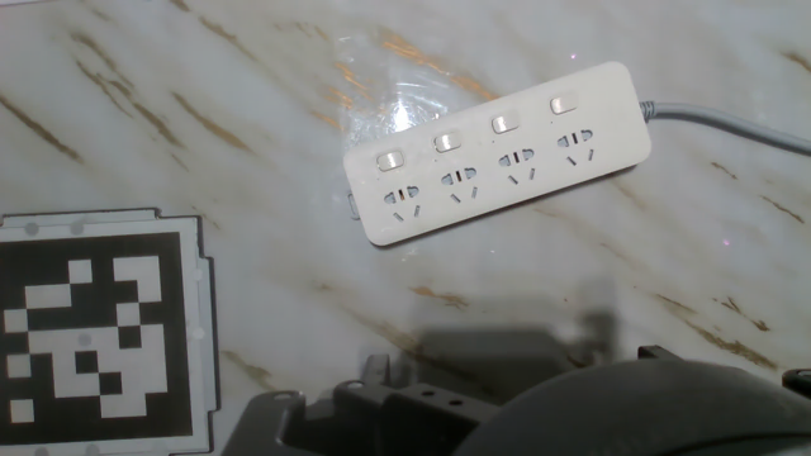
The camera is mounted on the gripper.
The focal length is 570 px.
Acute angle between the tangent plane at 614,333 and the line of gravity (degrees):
90
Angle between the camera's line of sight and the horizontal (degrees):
89
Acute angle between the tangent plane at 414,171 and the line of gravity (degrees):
89
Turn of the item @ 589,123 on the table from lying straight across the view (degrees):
18
